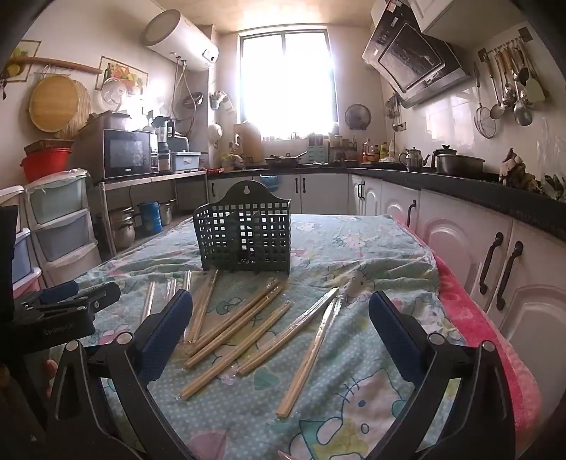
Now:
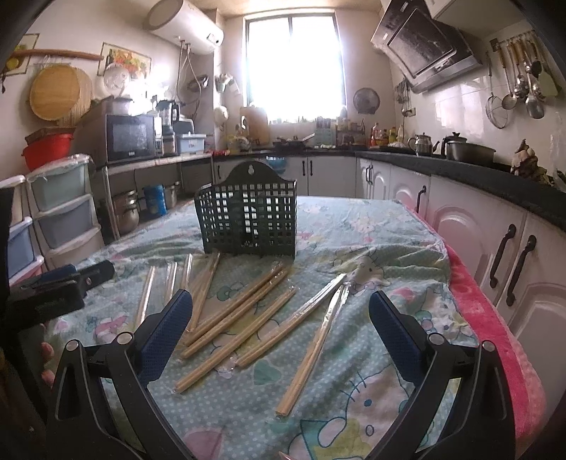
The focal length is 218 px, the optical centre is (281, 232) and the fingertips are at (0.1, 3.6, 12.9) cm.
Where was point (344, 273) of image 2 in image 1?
[336, 286]
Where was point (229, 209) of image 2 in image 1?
[226, 227]
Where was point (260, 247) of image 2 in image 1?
[256, 264]
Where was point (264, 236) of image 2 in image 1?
[260, 253]
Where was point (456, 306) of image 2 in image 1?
[445, 314]
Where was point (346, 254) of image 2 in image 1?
[339, 269]
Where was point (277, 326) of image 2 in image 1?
[275, 336]
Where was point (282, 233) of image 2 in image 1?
[277, 250]
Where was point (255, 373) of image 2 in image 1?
[255, 379]
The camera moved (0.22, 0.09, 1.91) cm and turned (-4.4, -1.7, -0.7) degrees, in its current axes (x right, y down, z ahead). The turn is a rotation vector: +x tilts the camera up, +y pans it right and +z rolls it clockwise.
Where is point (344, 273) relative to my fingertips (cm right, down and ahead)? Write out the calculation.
Match in image 1: (336, 286)
Lens distortion: small
Without the rotation = (336, 286) rotated by (4.4, 1.7, 0.7) degrees = (341, 270)
Shift in x = 341 - 344 = -3 px, too small to triangulate
Depth: about 30.9 cm
Right of the camera: about 9.3 cm
Down from the camera: about 5.9 cm
Offset = (right, down, depth) - fingertips = (9.3, 5.9, 30.9) - (0.1, 3.6, 12.9) = (9.2, 2.3, 18.0) cm
Between the fingers? no
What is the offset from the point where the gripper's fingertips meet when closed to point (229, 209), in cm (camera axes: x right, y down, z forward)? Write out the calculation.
Match in image 1: (226, 227)
Lens distortion: small
Without the rotation = (226, 227) rotated by (4.4, 1.7, 0.7) degrees = (233, 210)
Shift in x = 233 - 229 = 4 px, too small to triangulate
Depth: about 35.6 cm
Right of the camera: about -8.6 cm
Down from the camera: about -4.0 cm
Offset = (right, down, depth) - fingertips = (-8.6, -4.0, 35.6) - (0.1, 3.6, 12.9) = (-8.7, -7.6, 22.7) cm
Between the fingers? no
